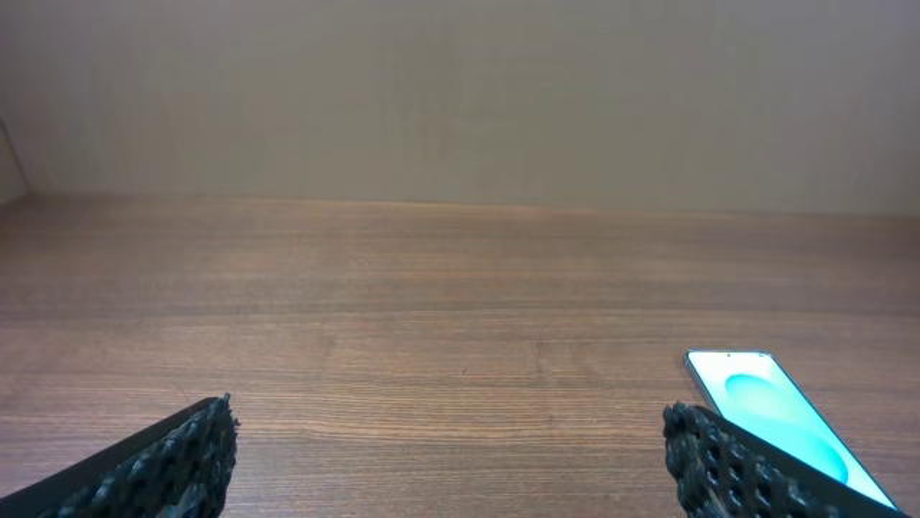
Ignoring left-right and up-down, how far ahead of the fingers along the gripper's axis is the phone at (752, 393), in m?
~0.19 metres
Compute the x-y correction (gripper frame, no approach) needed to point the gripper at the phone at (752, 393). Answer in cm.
Right 21 centimetres, down 16 centimetres
